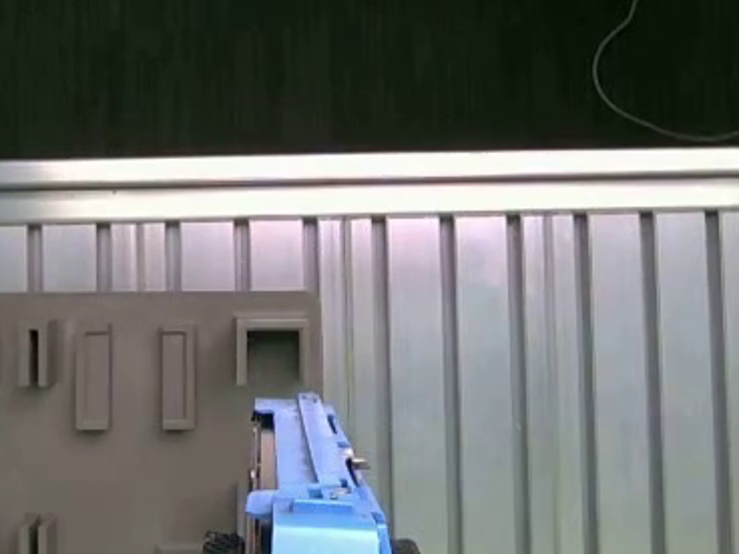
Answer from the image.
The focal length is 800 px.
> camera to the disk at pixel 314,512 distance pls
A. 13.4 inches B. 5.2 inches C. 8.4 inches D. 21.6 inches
B
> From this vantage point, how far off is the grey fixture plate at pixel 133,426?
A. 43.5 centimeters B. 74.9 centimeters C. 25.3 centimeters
A
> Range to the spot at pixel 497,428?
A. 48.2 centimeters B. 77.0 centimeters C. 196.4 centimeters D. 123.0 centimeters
A
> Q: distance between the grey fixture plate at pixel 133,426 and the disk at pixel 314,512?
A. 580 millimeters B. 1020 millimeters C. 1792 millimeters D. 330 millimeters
D
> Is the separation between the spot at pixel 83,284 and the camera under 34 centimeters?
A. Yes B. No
B
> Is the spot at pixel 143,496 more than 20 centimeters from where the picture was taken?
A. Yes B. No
A
